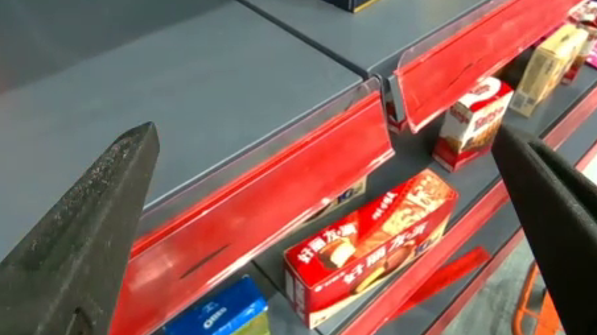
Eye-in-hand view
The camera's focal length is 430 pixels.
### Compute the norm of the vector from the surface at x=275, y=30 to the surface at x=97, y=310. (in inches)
8.3 in

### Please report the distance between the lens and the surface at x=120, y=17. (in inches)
10.9 in

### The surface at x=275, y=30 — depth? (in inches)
10.4 in

